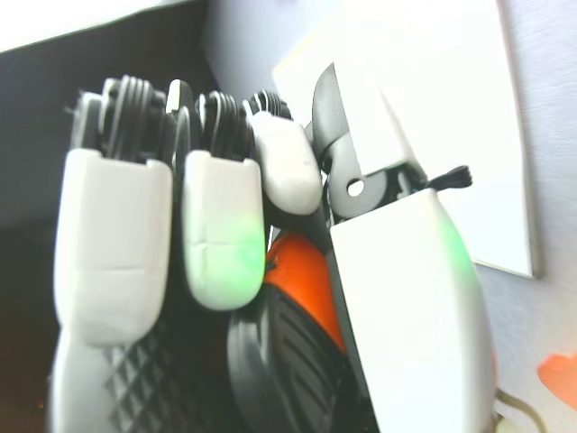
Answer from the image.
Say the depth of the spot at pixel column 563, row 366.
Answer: 265 millimetres.
